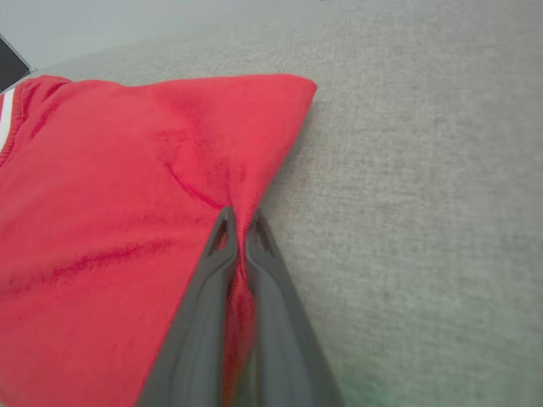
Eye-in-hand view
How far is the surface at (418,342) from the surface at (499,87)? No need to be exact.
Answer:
Estimated: 11 centimeters.
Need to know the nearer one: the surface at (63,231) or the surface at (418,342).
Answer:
The closer one is the surface at (418,342).
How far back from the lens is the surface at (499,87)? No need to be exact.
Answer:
It's about 12 centimeters away.
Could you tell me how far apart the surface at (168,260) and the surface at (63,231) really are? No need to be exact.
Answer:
Straight line: 5 centimeters.
